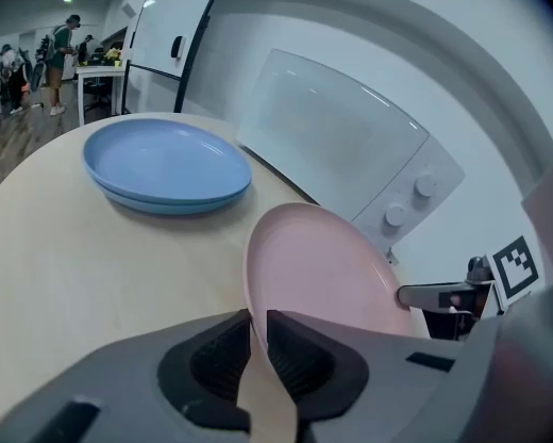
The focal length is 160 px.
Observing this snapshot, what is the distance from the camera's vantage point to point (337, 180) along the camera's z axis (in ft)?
1.034

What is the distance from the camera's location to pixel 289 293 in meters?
0.152

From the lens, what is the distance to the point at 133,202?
0.123 m

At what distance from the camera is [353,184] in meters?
0.302

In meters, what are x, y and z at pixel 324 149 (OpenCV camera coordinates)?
(0.098, -0.143, 0.306)

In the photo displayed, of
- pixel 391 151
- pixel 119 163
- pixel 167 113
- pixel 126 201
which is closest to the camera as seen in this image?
pixel 126 201

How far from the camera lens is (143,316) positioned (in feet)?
0.294

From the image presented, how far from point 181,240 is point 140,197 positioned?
6.2 centimetres

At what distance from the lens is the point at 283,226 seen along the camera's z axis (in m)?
0.192

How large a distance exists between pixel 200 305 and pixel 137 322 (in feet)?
0.183

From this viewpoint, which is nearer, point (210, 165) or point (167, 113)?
point (210, 165)

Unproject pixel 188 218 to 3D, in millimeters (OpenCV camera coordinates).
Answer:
(-108, -4, 180)

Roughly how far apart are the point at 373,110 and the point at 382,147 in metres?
0.067

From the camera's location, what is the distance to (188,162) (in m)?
0.248

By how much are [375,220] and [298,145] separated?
0.221 metres

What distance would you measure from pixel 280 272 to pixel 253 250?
36 millimetres

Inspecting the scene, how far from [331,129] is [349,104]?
0.057 metres

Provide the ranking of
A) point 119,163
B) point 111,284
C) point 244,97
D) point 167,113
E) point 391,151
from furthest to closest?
point 244,97, point 167,113, point 391,151, point 119,163, point 111,284

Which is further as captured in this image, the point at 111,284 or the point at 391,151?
the point at 391,151

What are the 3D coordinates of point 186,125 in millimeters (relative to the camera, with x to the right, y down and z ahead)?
(-179, -204, 275)

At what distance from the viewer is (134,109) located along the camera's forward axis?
145.6cm

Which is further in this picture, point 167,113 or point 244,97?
point 244,97

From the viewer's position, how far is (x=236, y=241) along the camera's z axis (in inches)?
7.65
